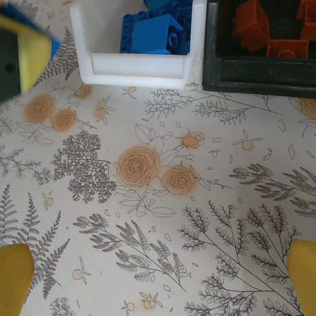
### Give me the side offset to the black container seen at (273, 72), measured from the fingertips. Use centimetres. No need to be exact. Answer in a sentence.
The side-to-side move that centers the gripper on the black container seen at (273, 72) is 9 centimeters to the right.

### Measured only along the gripper's pointing direction, how far away from the fingertips is the black container seen at (273, 72) in centimetres? No need to be exact. Answer in a sentence.
The forward offset of the black container seen at (273, 72) from the gripper's fingertips along the approach axis is 14 centimeters.

### What's the image-vertical offset of the black container seen at (273, 72) from the gripper's line in the wrist camera in centimetres? No need to be exact. Answer in a sentence.
In gripper coordinates, the vertical delta from the gripper's pointing axis to the black container seen at (273, 72) is 5 centimeters up.

